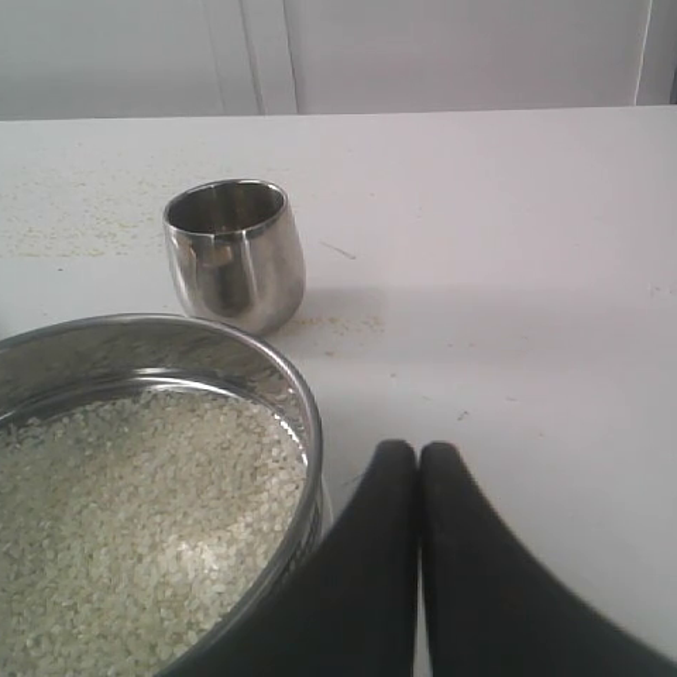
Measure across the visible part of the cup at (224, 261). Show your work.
True span ≈ 7.2 cm
Edges: (172, 273), (301, 244)
Span in the image = sqrt((301 - 172)^2 + (273 - 244)^2) = 132 px
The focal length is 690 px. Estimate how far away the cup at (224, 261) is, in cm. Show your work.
Depth = focal length * true span / span in the image = 690 * 7.2 / 132 = 37.6 cm
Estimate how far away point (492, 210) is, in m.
0.517
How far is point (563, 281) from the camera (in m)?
0.440
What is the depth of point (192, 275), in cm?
36.9
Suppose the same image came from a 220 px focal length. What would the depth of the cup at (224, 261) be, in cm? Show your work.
Depth = focal length * true span / span in the image = 220 * 7.2 / 132 = 12.0 cm
